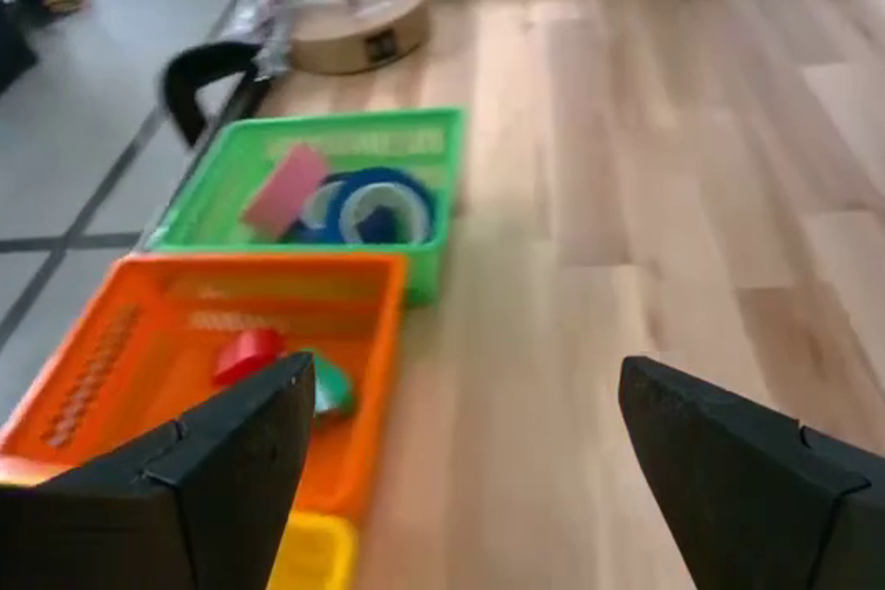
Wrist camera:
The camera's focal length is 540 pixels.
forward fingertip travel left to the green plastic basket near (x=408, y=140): 24 centimetres.
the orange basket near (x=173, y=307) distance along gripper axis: 18 centimetres.
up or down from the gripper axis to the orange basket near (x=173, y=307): Down.
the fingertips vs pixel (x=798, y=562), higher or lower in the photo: Higher.
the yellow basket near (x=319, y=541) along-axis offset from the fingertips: 4 centimetres.
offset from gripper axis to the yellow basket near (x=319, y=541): 5 centimetres to the left, 8 centimetres down.
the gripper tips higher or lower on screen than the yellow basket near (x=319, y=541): Higher.
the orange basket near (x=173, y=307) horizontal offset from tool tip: 15 centimetres to the left.
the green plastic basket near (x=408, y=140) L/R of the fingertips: Left.
